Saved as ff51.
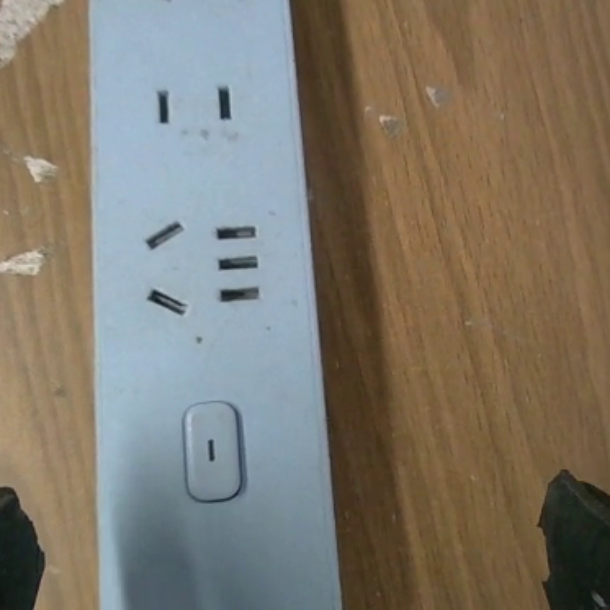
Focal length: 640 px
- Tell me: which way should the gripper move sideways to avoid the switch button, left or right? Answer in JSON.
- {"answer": "right"}
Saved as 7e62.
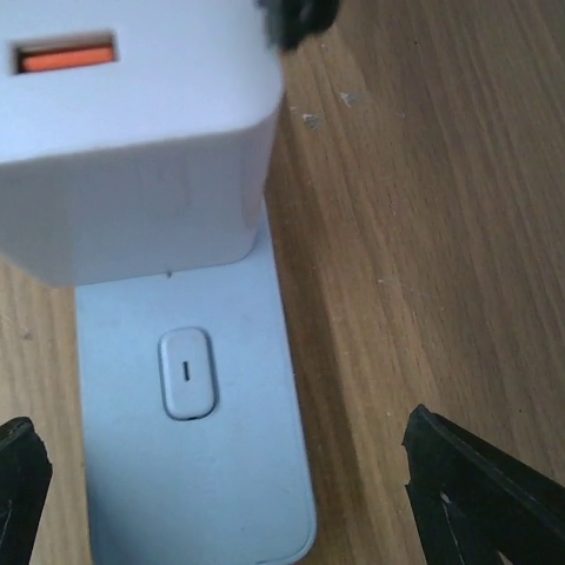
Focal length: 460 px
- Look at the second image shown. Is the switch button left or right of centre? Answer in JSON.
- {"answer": "left"}
